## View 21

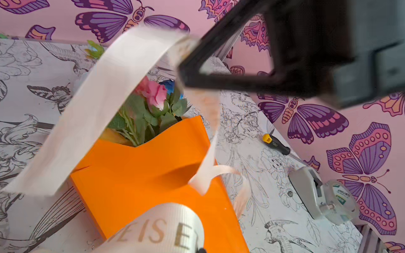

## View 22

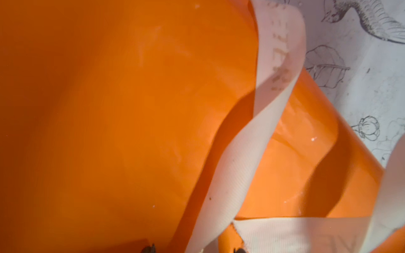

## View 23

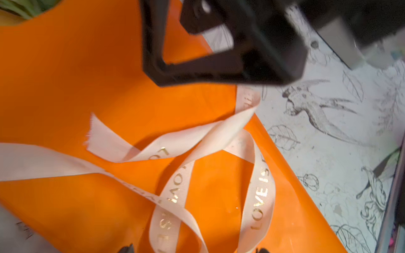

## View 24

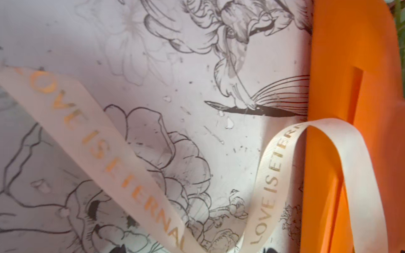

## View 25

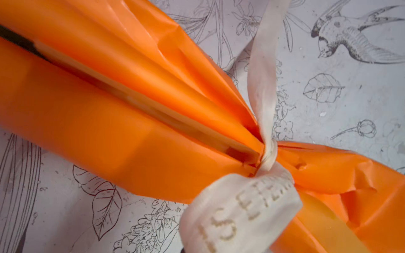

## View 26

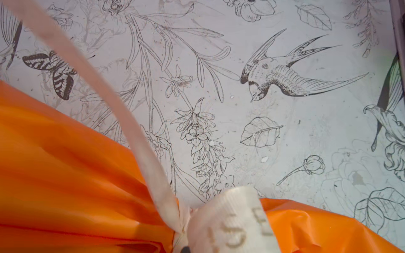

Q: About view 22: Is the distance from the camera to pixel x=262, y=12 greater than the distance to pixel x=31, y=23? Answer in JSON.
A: {"value": true}
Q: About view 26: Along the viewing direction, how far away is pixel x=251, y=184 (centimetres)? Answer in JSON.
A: {"value_cm": 20.6}
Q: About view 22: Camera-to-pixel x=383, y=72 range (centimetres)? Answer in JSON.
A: {"value_cm": 19.2}
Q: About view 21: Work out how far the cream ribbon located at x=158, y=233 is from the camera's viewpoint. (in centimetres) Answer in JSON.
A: {"value_cm": 8.3}
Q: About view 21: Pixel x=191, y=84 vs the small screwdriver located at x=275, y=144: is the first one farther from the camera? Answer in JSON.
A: {"value": false}
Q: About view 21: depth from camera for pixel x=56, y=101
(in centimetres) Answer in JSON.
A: {"value_cm": 36.2}
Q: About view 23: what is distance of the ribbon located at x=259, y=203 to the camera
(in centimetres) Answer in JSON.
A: {"value_cm": 17.9}
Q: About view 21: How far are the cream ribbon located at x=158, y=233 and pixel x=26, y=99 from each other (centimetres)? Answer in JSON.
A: {"value_cm": 37.7}
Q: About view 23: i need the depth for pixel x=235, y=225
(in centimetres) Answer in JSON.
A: {"value_cm": 17.4}
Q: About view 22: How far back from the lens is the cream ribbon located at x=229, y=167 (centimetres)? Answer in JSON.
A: {"value_cm": 9.2}
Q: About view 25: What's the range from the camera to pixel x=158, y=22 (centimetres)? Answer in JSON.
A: {"value_cm": 13.0}
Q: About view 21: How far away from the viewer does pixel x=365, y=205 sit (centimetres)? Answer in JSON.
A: {"value_cm": 63.8}
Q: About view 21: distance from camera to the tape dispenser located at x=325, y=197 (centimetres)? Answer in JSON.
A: {"value_cm": 55.5}
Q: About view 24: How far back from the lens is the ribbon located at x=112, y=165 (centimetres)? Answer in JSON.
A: {"value_cm": 10.1}
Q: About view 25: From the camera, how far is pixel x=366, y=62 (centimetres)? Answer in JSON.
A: {"value_cm": 26.2}
